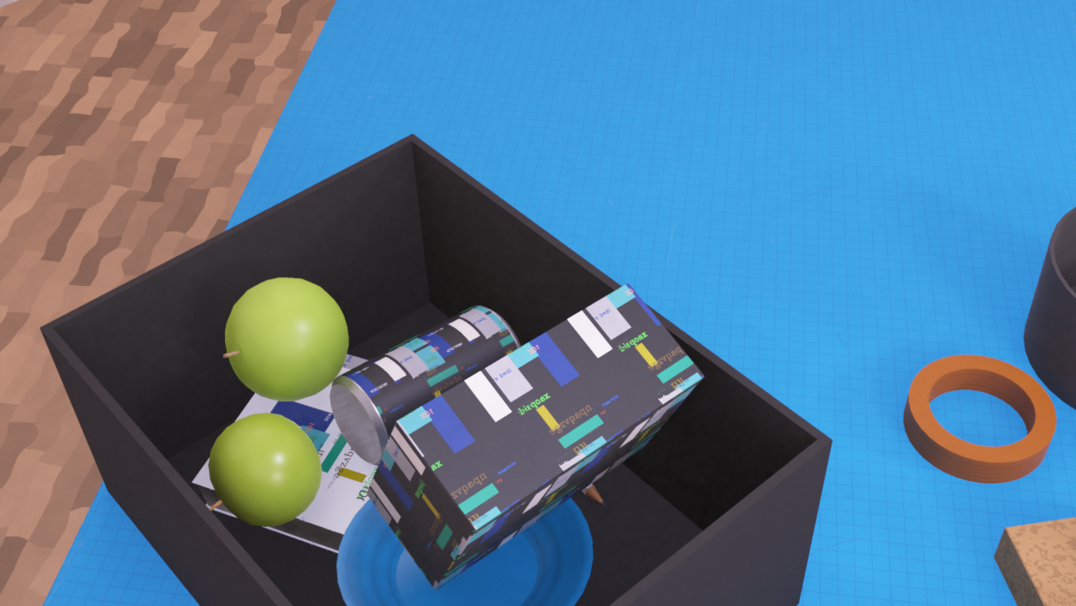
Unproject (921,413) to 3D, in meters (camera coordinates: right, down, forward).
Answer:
(0.281, 0.081, 0.953)

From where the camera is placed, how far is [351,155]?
1230 millimetres

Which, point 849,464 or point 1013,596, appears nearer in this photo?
point 1013,596

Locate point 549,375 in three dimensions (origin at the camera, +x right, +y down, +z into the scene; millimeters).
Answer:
(6, 41, 734)

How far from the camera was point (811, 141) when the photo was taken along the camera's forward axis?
1.228 m

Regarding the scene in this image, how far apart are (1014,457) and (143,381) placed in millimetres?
616

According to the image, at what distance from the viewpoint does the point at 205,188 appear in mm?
2317

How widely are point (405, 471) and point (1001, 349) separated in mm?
543

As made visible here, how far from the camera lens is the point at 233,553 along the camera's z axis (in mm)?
704

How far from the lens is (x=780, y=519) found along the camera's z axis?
2.496ft

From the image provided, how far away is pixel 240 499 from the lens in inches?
31.53

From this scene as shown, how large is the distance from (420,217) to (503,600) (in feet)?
1.146

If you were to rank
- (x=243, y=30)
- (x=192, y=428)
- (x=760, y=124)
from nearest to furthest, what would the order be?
1. (x=192, y=428)
2. (x=760, y=124)
3. (x=243, y=30)

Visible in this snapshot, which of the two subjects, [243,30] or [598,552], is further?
[243,30]

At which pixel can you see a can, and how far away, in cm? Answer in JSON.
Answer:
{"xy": [415, 376], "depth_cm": 84.6}

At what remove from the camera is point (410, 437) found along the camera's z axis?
2.275 ft

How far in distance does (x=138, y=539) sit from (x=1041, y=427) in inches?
25.63

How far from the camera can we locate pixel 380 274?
1.020 metres
